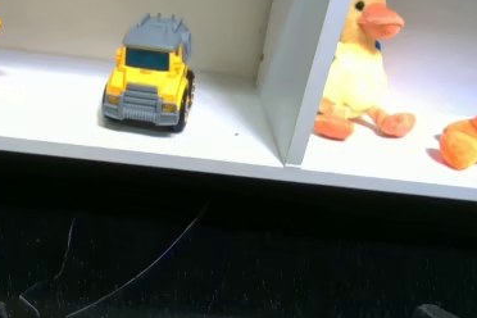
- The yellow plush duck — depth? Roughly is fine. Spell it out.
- thirty-four centimetres
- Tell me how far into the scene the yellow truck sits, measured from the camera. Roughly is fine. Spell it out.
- twenty-nine centimetres
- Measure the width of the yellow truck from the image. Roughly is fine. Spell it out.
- six centimetres
